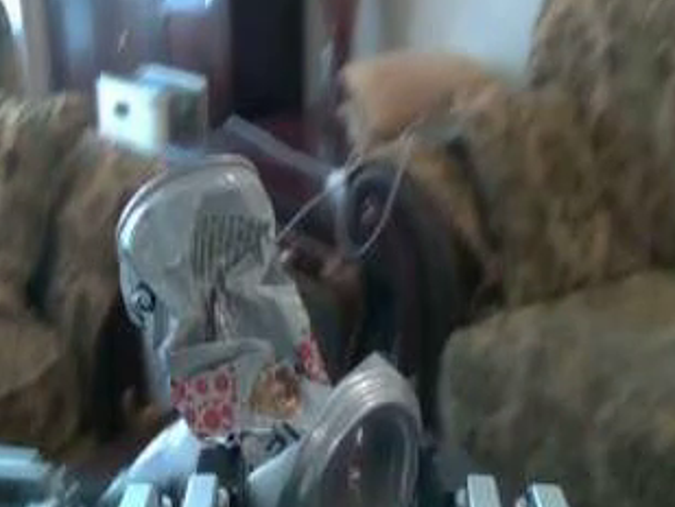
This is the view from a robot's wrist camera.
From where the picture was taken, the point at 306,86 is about 298.1 centimeters away.
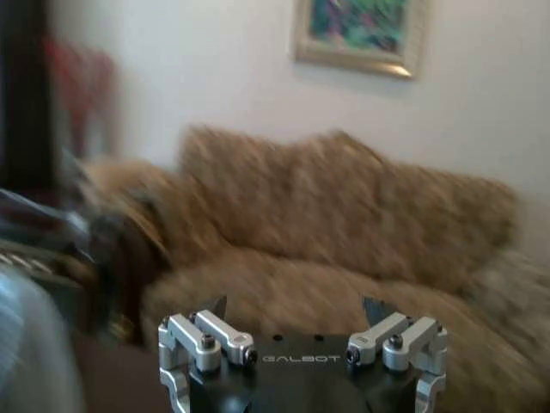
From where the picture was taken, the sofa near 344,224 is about 166.9 centimeters away.
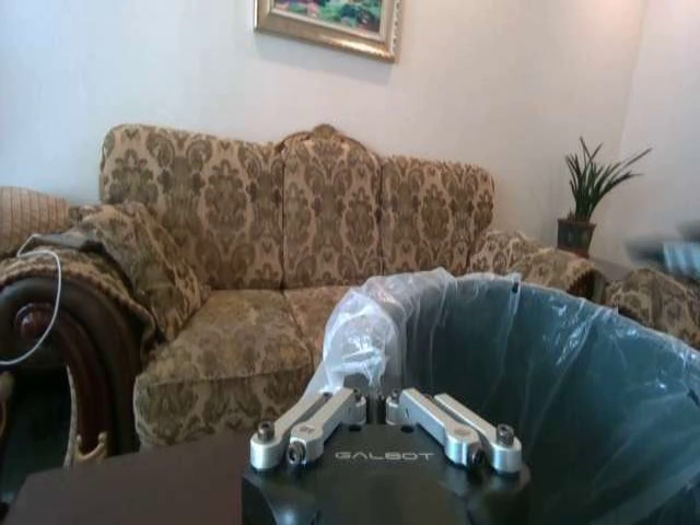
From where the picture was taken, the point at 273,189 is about 169.4 centimeters away.
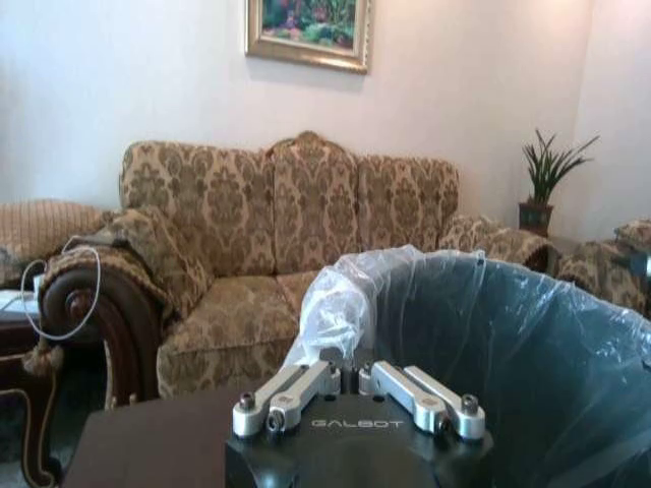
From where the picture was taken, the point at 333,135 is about 224.3 centimeters away.
